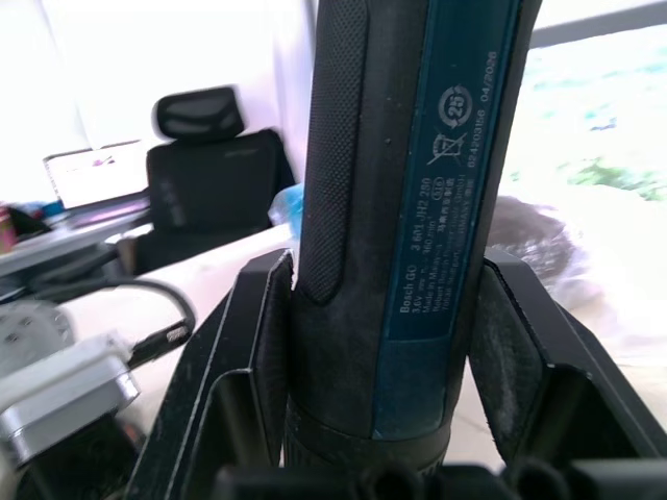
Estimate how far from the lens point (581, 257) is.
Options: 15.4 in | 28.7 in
15.4 in
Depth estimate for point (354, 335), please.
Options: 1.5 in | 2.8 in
2.8 in
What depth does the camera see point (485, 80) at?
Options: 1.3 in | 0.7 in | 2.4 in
2.4 in
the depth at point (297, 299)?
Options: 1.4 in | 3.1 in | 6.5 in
3.1 in
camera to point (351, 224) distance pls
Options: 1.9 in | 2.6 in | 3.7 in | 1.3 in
2.6 in
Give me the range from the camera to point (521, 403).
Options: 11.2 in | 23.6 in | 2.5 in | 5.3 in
2.5 in
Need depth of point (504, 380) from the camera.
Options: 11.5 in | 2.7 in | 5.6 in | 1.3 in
2.7 in
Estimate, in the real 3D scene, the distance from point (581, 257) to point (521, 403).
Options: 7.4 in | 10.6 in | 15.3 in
15.3 in
